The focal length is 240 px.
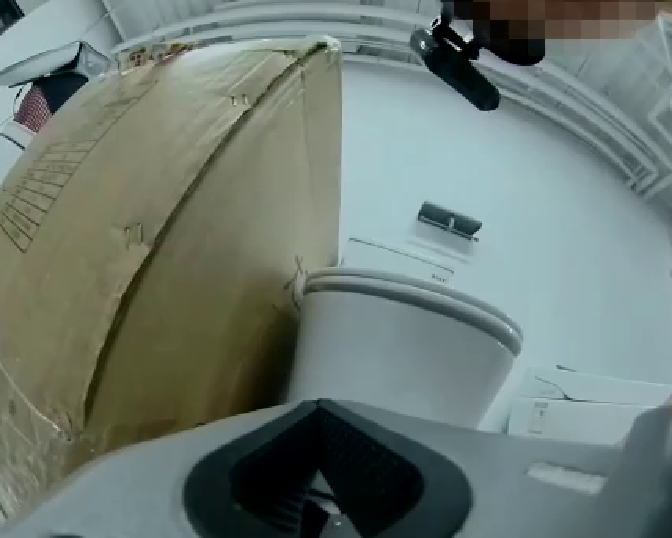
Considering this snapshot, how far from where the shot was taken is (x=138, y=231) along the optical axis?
0.365 ft

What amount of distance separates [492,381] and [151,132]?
0.422 meters

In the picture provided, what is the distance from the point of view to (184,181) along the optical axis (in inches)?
4.95

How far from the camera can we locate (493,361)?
239mm

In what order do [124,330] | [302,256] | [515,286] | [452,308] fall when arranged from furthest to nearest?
[515,286] > [302,256] > [452,308] > [124,330]

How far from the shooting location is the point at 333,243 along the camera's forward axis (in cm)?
64.9

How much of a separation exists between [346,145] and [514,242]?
3.491ft

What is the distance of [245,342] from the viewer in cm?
26.5

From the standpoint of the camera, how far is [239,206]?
0.574 feet

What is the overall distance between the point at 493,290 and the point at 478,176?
2.276 ft

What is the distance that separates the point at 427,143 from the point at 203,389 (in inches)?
63.49

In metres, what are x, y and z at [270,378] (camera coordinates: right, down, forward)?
(-0.116, 0.200, 0.390)

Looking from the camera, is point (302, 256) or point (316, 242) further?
point (316, 242)

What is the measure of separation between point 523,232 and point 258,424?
4.924ft

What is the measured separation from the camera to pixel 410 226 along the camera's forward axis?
1109 millimetres

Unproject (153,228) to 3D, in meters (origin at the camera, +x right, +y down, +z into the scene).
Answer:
(-0.105, -0.025, 0.114)

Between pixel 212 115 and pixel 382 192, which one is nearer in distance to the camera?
pixel 212 115

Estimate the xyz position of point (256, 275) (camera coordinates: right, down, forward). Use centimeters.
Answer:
(-8.5, 0.6, 24.4)

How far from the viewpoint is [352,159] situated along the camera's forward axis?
4.163 ft

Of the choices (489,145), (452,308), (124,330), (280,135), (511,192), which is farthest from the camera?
(489,145)

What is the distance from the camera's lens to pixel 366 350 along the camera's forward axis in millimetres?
250

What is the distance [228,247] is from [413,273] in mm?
655
